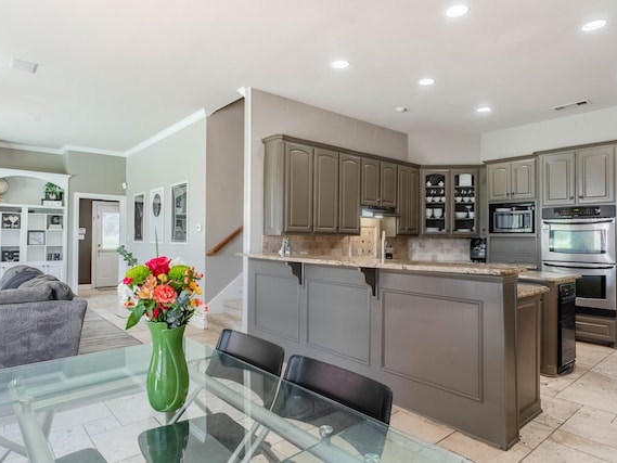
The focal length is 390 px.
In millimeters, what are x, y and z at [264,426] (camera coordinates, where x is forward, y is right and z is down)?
(1454, -165, 722)

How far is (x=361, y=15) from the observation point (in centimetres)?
299

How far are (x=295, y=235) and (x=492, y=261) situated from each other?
3.06 m

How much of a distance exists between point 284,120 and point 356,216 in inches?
60.6

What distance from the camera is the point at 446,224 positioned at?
247 inches

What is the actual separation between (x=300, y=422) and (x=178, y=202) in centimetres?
526

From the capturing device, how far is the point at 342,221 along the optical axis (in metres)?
5.05

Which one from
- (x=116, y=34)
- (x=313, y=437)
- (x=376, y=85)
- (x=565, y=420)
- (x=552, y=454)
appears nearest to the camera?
(x=313, y=437)

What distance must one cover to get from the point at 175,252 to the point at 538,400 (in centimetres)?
510

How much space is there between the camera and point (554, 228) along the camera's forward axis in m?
5.12

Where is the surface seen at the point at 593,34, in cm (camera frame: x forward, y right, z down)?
(328, 232, -161)

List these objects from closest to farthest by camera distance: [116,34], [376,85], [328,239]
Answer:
[116,34] → [376,85] → [328,239]

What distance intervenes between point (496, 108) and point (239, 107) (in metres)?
3.46

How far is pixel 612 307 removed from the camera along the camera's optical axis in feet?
15.2

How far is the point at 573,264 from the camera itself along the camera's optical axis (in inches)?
195

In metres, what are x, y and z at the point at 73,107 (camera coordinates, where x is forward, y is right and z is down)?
(5.24, -3.19, -1.67)

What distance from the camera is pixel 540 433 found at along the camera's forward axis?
101 inches

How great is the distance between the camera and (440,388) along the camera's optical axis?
8.76ft

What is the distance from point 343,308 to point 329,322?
230 mm

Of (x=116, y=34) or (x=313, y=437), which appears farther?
(x=116, y=34)

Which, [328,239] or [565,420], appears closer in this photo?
[565,420]

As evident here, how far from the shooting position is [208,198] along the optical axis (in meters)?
5.46

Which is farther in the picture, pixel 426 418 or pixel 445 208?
pixel 445 208
